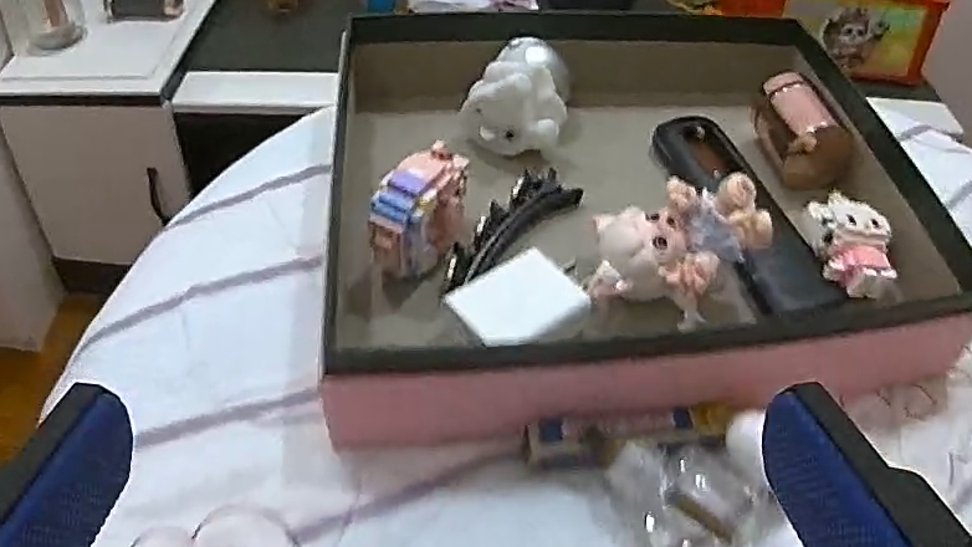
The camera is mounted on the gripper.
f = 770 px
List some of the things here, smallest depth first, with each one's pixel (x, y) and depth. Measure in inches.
pink toy figurine: [679, 252]; 12.3 in
pink toy figurine: [417, 215]; 12.5 in
pink toy figurine: [850, 239]; 13.0 in
black hair clip: [537, 195]; 14.7 in
brown barrel toy: [811, 148]; 14.9 in
white elephant figurine: [517, 106]; 15.3 in

